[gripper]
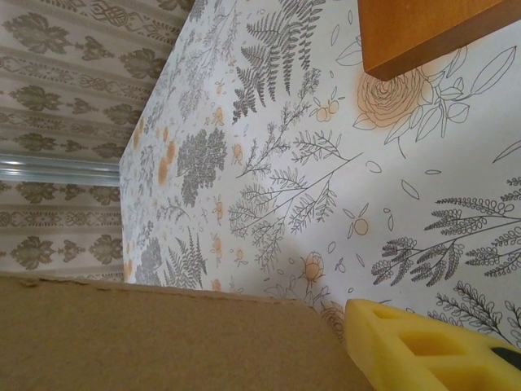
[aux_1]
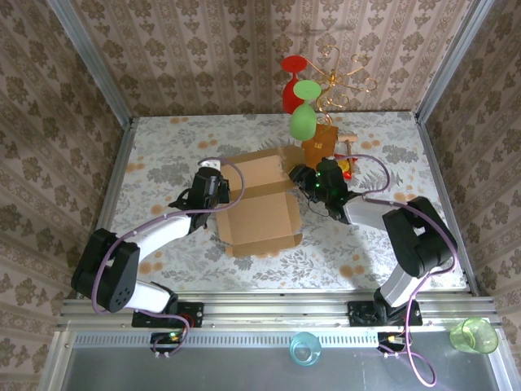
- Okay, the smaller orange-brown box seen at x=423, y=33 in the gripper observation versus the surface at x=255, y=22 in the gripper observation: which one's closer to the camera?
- the smaller orange-brown box seen at x=423, y=33 in the gripper observation
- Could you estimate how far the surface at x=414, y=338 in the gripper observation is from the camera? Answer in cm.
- 7.2 centimeters
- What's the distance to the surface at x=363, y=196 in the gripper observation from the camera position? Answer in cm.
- 17.9 centimeters
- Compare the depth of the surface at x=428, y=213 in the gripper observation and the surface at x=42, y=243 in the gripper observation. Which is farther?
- the surface at x=42, y=243 in the gripper observation
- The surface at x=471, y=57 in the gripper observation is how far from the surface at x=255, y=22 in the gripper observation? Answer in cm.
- 19.4 centimeters
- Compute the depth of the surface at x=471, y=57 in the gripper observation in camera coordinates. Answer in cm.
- 13.5 centimeters
